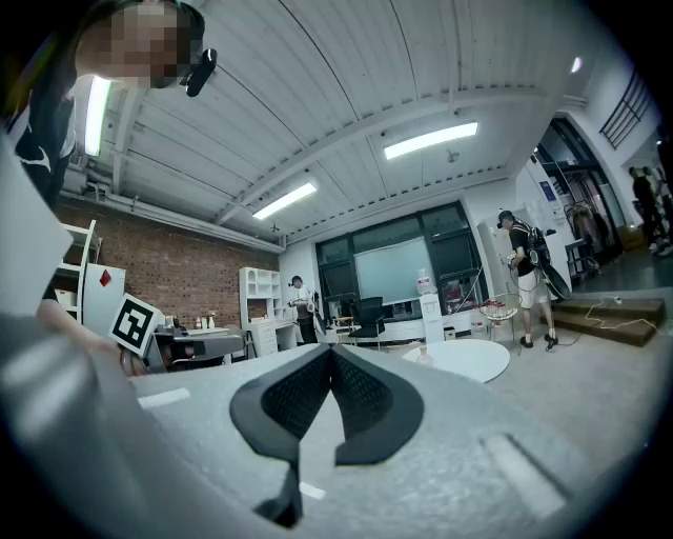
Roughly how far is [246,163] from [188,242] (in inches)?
72.96

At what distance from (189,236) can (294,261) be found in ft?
8.142

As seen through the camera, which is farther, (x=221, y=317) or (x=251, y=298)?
(x=251, y=298)

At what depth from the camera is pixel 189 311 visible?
2.124m

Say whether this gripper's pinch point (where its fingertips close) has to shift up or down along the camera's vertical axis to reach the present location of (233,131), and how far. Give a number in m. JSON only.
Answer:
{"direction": "up", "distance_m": 1.579}

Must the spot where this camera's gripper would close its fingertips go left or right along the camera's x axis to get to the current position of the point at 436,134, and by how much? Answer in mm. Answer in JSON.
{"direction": "right", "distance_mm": 1138}

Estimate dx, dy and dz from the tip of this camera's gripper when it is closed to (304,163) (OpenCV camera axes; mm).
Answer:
(-369, -1336, 1685)

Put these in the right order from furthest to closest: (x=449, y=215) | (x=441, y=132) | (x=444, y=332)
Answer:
(x=449, y=215) → (x=444, y=332) → (x=441, y=132)

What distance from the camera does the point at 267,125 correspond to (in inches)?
53.67

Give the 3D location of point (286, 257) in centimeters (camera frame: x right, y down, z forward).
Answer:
(-131.8, -21.8, 428.3)

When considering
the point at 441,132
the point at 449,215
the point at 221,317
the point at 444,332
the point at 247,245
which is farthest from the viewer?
the point at 247,245

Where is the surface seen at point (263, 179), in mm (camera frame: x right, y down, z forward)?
(-1046, -1267, 2070)

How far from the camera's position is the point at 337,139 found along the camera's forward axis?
60.92 inches

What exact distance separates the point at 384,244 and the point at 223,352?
143.45 inches

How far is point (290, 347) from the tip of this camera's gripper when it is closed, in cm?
397.8

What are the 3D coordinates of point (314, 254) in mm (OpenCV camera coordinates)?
(-505, -289, 4112)

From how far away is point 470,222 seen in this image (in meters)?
2.520

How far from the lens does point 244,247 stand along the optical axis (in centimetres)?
345.4

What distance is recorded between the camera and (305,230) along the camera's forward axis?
4.007 metres

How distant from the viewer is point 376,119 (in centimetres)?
134.3

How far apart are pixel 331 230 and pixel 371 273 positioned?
138.4 cm

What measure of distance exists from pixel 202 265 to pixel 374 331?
334.2 centimetres

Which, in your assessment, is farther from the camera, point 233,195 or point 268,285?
point 268,285

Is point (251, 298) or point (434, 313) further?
point (251, 298)

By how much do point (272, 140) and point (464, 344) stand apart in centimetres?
259.4

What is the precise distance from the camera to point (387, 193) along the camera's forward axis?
9.668 ft

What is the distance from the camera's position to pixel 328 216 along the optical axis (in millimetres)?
3581
